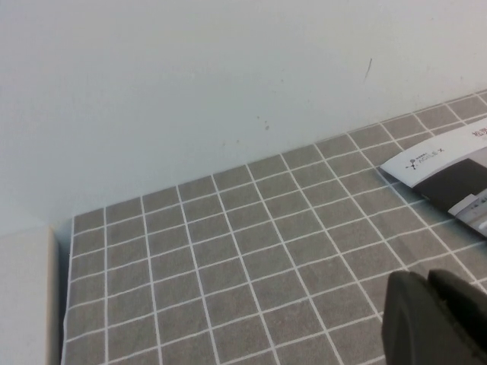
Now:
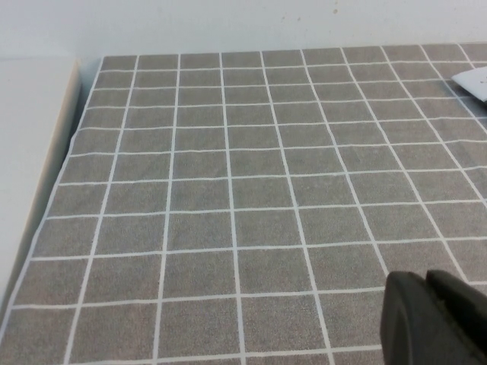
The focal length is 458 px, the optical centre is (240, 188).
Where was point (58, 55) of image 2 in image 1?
[33, 227]
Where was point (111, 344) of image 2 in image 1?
out of view
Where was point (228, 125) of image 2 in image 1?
[199, 268]
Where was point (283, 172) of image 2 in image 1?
[256, 310]
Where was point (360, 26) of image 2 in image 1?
[292, 132]
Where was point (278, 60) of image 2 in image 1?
[229, 180]
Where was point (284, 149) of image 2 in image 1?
[253, 282]
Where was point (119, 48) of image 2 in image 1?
[86, 205]
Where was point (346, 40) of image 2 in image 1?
[283, 147]
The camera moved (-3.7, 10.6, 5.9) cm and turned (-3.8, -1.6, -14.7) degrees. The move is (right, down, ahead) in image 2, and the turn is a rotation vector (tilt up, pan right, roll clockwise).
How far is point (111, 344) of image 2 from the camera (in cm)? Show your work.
In image 1: out of view, so can't triangulate
Estimated depth ≈ 28.1 cm
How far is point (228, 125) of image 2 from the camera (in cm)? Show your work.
In image 1: (199, 268)
Lens distortion: small
Without the rotation = (199, 268) rotated by (3.8, 1.6, 14.7) degrees = (197, 226)
Shift in y = 226 − 125 = 101 px
Pixels from centre = 226 − 188 = 38 px
Depth = (focal length × move down − pixels from centre × move ahead) / shift = (458 × 10.6 − 38 × 5.9) / 101 = (4854.8 − 224.2) / 101 = 4630.6 / 101 = 45.8 cm
